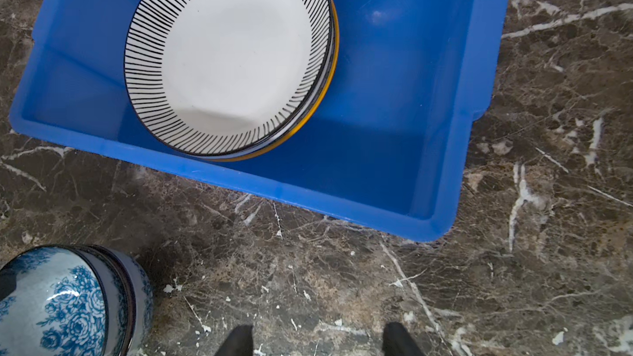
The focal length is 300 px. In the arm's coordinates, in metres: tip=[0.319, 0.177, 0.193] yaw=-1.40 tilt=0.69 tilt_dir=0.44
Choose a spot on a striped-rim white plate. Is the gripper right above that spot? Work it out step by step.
Striped-rim white plate: at (229, 42)
Spot straight below the gripper: (359, 270)
Error right in the image: about -0.121 m
Error up in the image: about 0.211 m
Image right, in the arm's axes = (cos(yaw), sin(yaw)) = (cos(-1.40), sin(-1.40)) = (0.170, -0.985)
Image up, in the arm's axes = (-sin(yaw), cos(yaw)) = (0.985, 0.170)
Move = error right * image right + error up * image up = -0.121 * (0.170, -0.985) + 0.211 * (0.985, 0.170) = (0.187, 0.155) m
Target = tip + move = (0.319, 0.177) + (0.187, 0.155) = (0.506, 0.332) m
Length of the move = sqrt(0.187^2 + 0.155^2) = 0.243 m
Lined up (within 0.02 m)? 0.243 >= 0.02, so no
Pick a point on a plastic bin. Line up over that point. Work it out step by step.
Plastic bin: at (399, 69)
Spot straight below the gripper: (359, 270)
Error right in the image: about 0.045 m
Error up in the image: about 0.176 m
Image right, in the arm's axes = (cos(yaw), sin(yaw)) = (cos(-1.40), sin(-1.40)) = (0.170, -0.985)
Image up, in the arm's axes = (-sin(yaw), cos(yaw)) = (0.985, 0.170)
Move = error right * image right + error up * image up = 0.045 * (0.170, -0.985) + 0.176 * (0.985, 0.170) = (0.181, -0.014) m
Target = tip + move = (0.319, 0.177) + (0.181, -0.014) = (0.500, 0.163) m
Length of the move = sqrt(0.181^2 + (-0.014)^2) = 0.182 m
Lined up already (within 0.02 m)? 0.182 >= 0.02, so no
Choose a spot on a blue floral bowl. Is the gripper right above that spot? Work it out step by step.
Blue floral bowl: at (48, 334)
Spot straight below the gripper: (359, 270)
Error right in the image: about -0.274 m
Error up in the image: about -0.049 m
Image right, in the arm's axes = (cos(yaw), sin(yaw)) = (cos(-1.40), sin(-1.40)) = (0.170, -0.985)
Image up, in the arm's axes = (-sin(yaw), cos(yaw)) = (0.985, 0.170)
Move = error right * image right + error up * image up = -0.274 * (0.170, -0.985) + (-0.049) * (0.985, 0.170) = (-0.095, 0.262) m
Target = tip + move = (0.319, 0.177) + (-0.095, 0.262) = (0.224, 0.439) m
Length of the move = sqrt((-0.095)^2 + 0.262^2) = 0.279 m
Lined up (within 0.02 m)? 0.279 >= 0.02, so no
